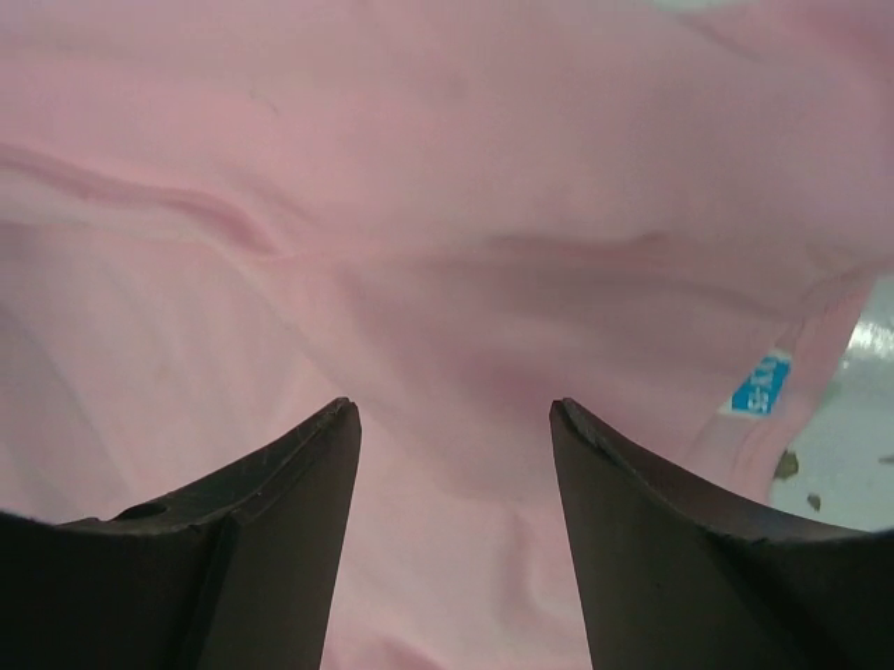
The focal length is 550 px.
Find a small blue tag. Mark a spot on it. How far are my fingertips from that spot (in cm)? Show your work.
Where the fingertips would meet: at (452, 409), depth ≈ 14.9 cm
Small blue tag: at (756, 398), depth ≈ 17.1 cm
Forward = object depth - fingertip depth = 17.1 - 14.9 = 2.2 cm
Right of the fingertips ≈ 9.5 cm
Down from the fingertips ≈ -0.1 cm
Straight-line distance = √(forward² + right² + down²) = √(2.2² + 9.5² + (-0.1)²) = 9.8 cm
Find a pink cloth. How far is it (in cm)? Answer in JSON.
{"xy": [454, 215], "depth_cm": 18.0}
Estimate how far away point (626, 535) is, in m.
0.084
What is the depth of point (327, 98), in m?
0.180
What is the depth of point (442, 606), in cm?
26.7
